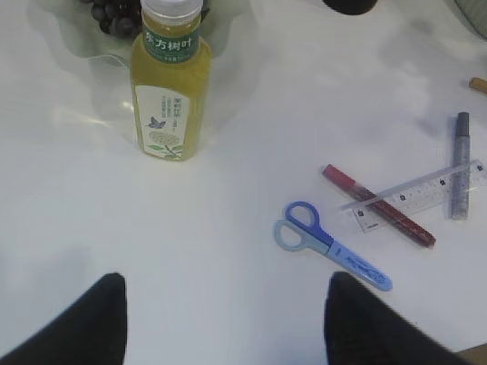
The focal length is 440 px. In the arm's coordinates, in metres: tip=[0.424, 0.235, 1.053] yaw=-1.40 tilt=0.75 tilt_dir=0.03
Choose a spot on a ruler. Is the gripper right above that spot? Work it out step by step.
Ruler: at (427, 192)
Spot straight below the gripper: (180, 344)
Error right in the picture: about 0.249 m
Error up in the picture: about 0.152 m
Picture right, in the arm's axes = (cos(yaw), sin(yaw)) = (cos(-1.40), sin(-1.40)) = (0.170, -0.985)
Picture up, in the arm's axes = (-sin(yaw), cos(yaw)) = (0.985, 0.170)
Move = error right * picture right + error up * picture up = 0.249 * (0.170, -0.985) + 0.152 * (0.985, 0.170) = (0.192, -0.219) m
New position = tip + move = (0.424, 0.235) + (0.192, -0.219) = (0.616, 0.016) m
Length of the move = sqrt(0.192^2 + (-0.219)^2) = 0.291 m
Lined up (within 0.02 m)? 0.291 >= 0.02, so no
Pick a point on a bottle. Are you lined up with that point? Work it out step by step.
Bottle: at (170, 54)
Spot straight below the gripper: (180, 344)
Error right in the picture: about -0.020 m
Error up in the picture: about 0.187 m
Picture right, in the arm's axes = (cos(yaw), sin(yaw)) = (cos(-1.40), sin(-1.40)) = (0.170, -0.985)
Picture up, in the arm's axes = (-sin(yaw), cos(yaw)) = (0.985, 0.170)
Move = error right * picture right + error up * picture up = -0.020 * (0.170, -0.985) + 0.187 * (0.985, 0.170) = (0.181, 0.051) m
New position = tip + move = (0.424, 0.235) + (0.181, 0.051) = (0.605, 0.286) m
Length of the move = sqrt(0.181^2 + 0.051^2) = 0.188 m
Lined up (within 0.02 m)? 0.188 >= 0.02, so no
